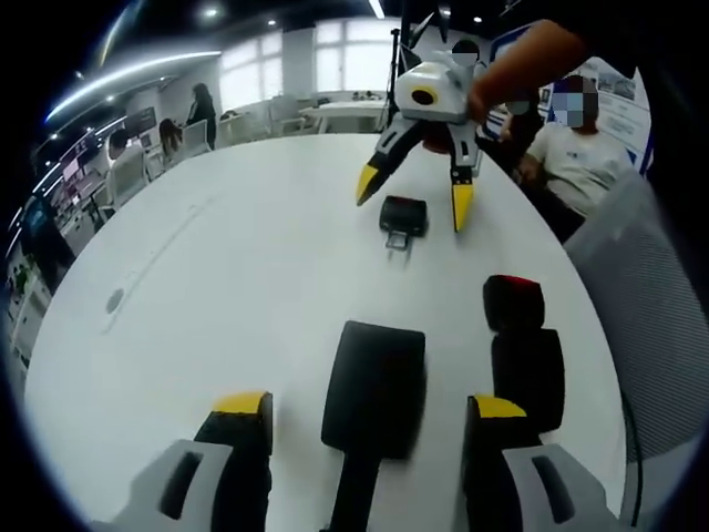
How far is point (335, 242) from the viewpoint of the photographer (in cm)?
23.3

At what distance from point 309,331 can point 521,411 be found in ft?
0.465

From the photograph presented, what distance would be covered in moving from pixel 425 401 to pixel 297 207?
262 mm

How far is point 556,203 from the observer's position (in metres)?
0.644

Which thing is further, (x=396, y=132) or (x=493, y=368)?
(x=396, y=132)

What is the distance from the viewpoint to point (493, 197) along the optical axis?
0.333 metres

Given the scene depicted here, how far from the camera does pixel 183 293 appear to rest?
183 mm

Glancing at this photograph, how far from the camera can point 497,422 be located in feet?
0.238

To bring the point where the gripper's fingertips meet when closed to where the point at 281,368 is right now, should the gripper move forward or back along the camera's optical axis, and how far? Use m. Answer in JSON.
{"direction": "forward", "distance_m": 0.027}

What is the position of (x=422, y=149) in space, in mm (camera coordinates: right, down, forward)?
(147, -342, 511)

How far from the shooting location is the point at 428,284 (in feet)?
0.644

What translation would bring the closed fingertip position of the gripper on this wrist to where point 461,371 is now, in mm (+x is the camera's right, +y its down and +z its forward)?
(62, 1, 26)

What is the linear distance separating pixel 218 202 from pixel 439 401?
0.397 m

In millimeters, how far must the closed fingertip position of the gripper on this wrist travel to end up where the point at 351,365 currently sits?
19

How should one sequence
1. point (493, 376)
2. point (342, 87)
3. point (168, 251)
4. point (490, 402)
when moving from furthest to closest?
point (342, 87), point (168, 251), point (493, 376), point (490, 402)

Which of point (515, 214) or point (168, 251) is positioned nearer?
point (168, 251)

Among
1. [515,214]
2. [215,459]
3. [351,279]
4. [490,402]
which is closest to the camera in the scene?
[215,459]

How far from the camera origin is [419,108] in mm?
197

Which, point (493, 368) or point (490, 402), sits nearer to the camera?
point (490, 402)

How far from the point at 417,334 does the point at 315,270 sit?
113mm

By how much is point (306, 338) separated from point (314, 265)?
0.075 meters

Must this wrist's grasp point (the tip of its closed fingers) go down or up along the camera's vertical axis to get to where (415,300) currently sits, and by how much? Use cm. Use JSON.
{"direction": "up", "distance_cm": 4.5}

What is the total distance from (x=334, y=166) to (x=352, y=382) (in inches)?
15.33

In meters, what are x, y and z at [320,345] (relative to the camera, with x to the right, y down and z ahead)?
(-0.030, 0.042, 0.156)

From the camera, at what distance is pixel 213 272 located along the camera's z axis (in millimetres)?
202

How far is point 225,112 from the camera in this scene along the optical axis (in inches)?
114.05

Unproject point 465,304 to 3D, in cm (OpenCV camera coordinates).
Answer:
(8.4, 1.7, 18.2)
